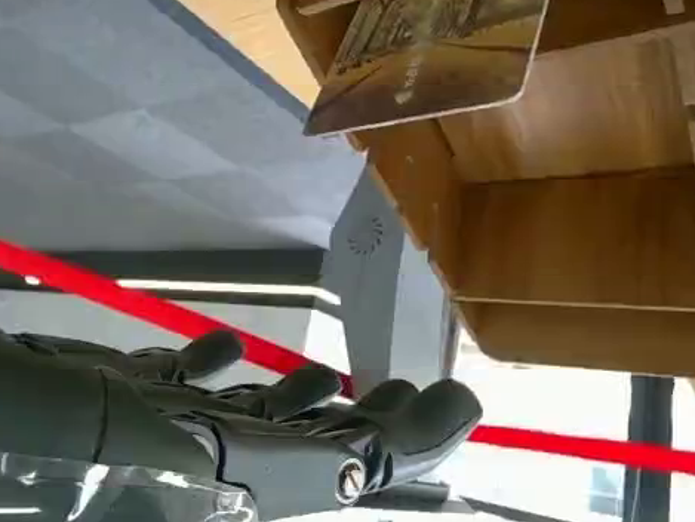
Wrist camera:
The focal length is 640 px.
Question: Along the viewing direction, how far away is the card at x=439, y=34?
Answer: approx. 14.3cm

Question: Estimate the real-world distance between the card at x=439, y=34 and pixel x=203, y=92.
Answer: approx. 197.4cm

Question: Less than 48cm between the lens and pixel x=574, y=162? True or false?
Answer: true

